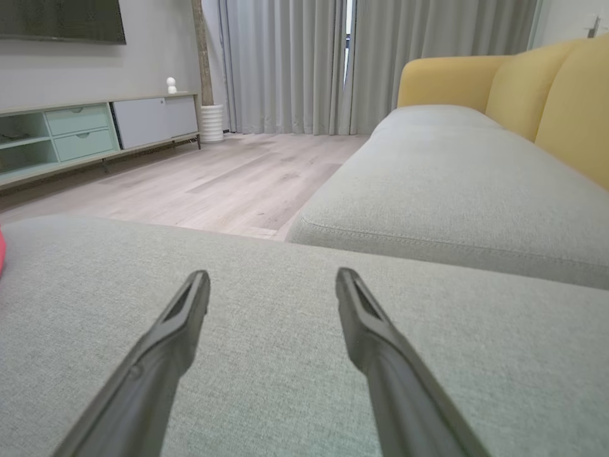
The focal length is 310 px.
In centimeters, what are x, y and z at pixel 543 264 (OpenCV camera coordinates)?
(30.8, 4.7, 43.1)

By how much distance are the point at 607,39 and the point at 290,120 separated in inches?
118.63

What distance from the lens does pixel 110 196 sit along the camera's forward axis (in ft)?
5.602

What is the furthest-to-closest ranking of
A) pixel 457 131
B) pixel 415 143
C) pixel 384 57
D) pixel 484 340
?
pixel 384 57 → pixel 457 131 → pixel 415 143 → pixel 484 340

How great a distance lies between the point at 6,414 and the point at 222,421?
0.406 ft

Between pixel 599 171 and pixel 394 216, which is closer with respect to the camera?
pixel 394 216

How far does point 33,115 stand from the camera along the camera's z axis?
1.649 m

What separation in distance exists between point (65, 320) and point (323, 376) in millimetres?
198

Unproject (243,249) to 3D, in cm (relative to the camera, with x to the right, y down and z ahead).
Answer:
(-6.8, 2.4, 34.1)

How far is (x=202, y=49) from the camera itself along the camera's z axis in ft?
9.772

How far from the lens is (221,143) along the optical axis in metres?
3.236

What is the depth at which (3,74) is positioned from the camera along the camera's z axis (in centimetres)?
167.1

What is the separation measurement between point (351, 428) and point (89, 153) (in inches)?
91.80

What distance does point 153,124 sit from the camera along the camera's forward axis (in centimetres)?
236.4

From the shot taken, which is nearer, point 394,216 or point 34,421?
point 34,421

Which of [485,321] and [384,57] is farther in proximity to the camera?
[384,57]

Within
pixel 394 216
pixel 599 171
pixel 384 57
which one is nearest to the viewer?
pixel 394 216

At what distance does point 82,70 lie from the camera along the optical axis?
213.4 centimetres

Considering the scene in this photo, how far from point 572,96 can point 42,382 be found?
54.02 inches

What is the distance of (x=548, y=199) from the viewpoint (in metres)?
0.540

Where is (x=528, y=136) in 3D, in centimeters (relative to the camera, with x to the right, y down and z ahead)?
(86.8, -35.6, 132.9)

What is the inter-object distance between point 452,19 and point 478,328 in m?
3.484

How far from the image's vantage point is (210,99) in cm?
319.2
